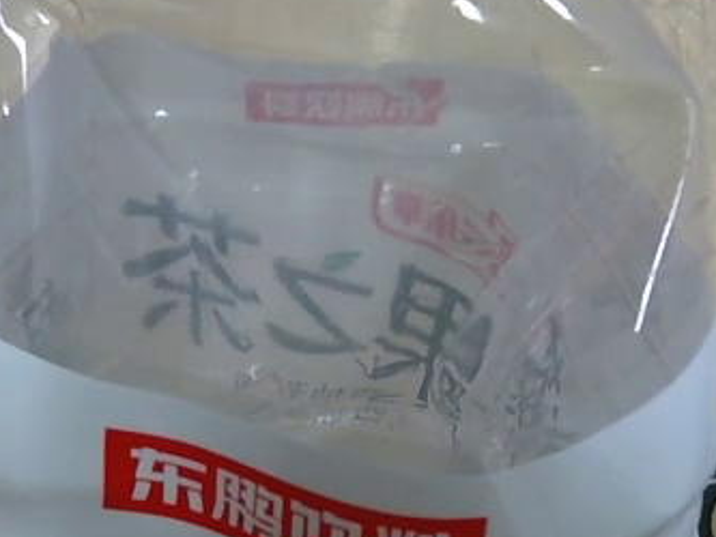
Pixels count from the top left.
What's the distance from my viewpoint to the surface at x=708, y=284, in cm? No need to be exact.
approximately 30 centimetres

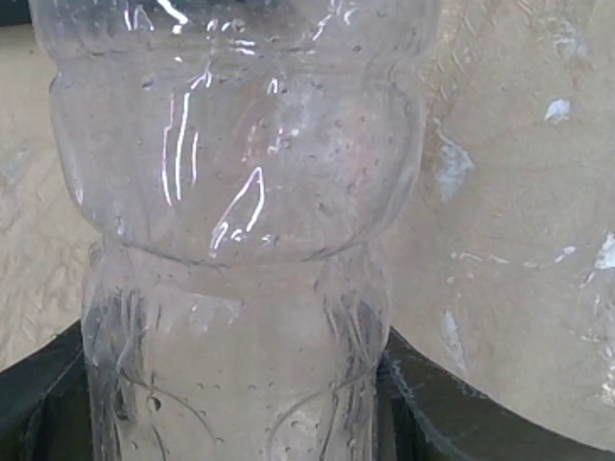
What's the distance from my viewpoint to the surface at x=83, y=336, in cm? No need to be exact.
approximately 11 centimetres

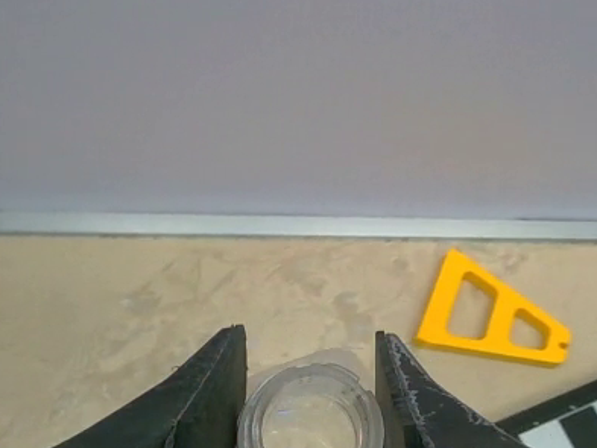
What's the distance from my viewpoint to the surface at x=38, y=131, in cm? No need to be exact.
approximately 46 centimetres

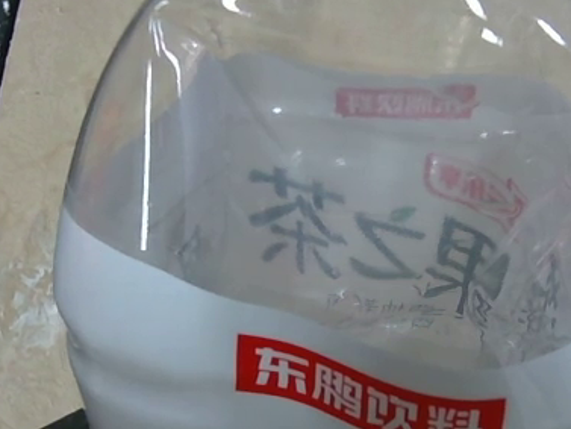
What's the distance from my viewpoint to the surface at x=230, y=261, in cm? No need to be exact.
approximately 26 centimetres

